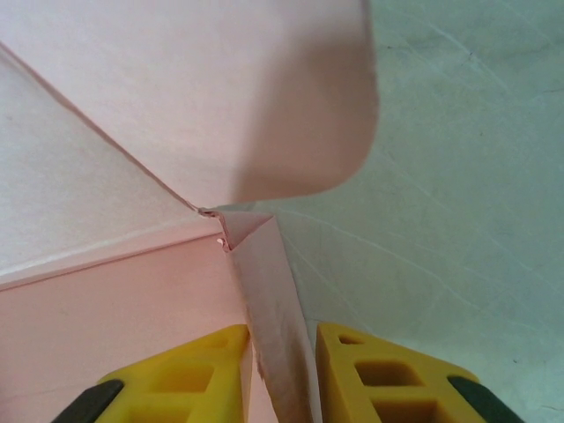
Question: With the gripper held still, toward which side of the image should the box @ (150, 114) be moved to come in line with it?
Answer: right

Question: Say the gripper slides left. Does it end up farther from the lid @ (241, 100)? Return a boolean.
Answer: false

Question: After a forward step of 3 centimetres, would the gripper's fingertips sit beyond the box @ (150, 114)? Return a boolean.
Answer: false

